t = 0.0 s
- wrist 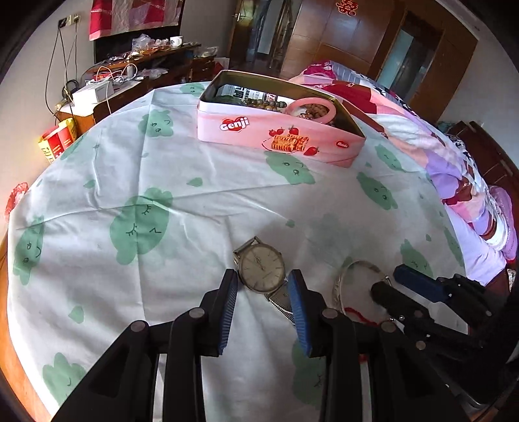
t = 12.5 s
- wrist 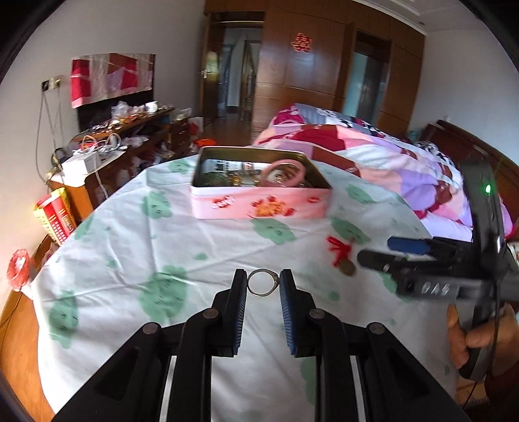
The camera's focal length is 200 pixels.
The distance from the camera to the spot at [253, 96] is 2.666 m.
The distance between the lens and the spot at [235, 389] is 0.109 m.
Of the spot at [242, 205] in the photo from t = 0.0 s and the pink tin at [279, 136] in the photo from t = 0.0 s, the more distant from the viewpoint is the pink tin at [279, 136] in the photo from t = 0.0 s.
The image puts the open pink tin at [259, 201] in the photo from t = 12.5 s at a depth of 0.257 m.
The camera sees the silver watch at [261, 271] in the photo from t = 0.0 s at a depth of 0.123 m.
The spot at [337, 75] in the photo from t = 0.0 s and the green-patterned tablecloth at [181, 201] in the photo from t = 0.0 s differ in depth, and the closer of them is the green-patterned tablecloth at [181, 201] in the photo from t = 0.0 s.
